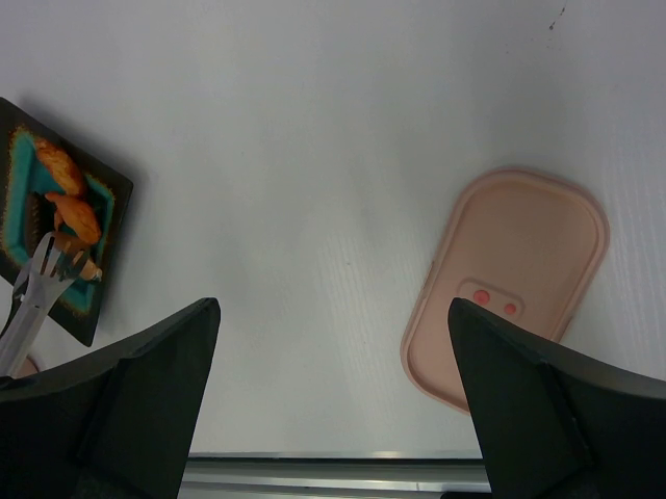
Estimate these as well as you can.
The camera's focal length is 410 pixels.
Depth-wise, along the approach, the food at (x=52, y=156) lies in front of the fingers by 251 mm.
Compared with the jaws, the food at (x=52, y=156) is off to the left.
